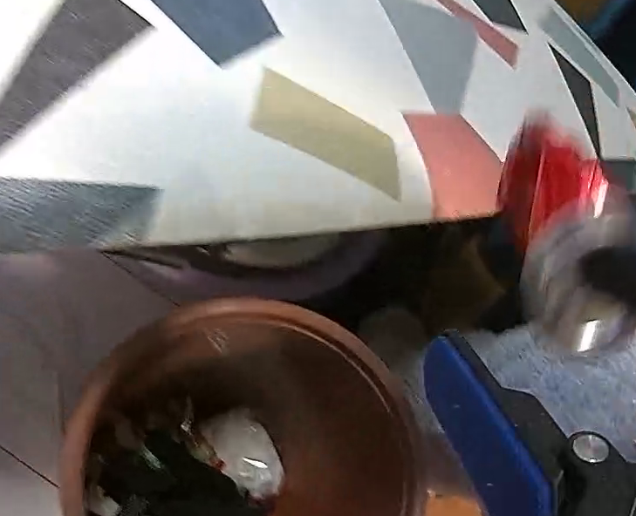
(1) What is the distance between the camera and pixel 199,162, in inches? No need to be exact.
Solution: 9 inches.
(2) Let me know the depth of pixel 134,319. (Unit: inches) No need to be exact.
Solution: 27 inches.
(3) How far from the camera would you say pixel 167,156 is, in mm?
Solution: 223 millimetres.
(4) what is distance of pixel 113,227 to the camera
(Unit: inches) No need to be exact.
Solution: 8 inches.
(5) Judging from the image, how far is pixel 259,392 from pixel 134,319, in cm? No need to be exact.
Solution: 26 centimetres.
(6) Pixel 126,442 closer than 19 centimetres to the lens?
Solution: No.
